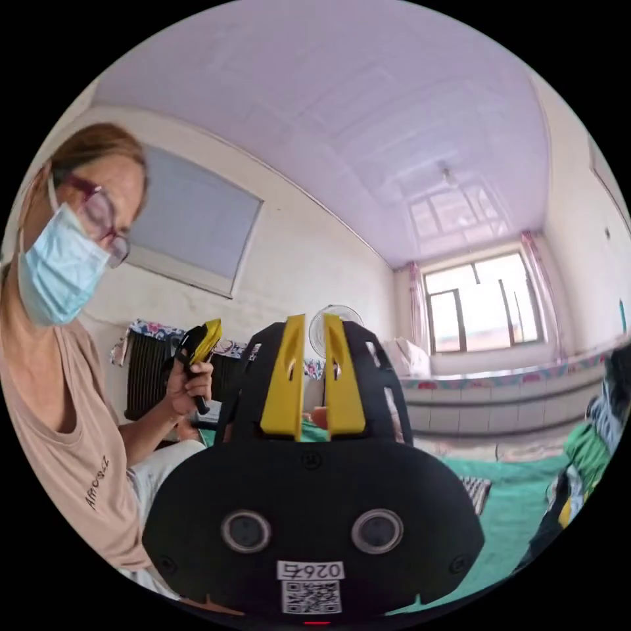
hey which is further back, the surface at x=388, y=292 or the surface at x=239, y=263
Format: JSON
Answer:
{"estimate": "surface at x=388, y=292"}
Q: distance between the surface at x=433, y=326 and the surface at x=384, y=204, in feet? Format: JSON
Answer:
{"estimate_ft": 9.2}
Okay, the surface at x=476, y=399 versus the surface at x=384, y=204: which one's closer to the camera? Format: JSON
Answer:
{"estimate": "surface at x=476, y=399"}
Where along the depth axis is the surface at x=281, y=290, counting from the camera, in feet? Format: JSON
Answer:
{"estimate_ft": 7.4}
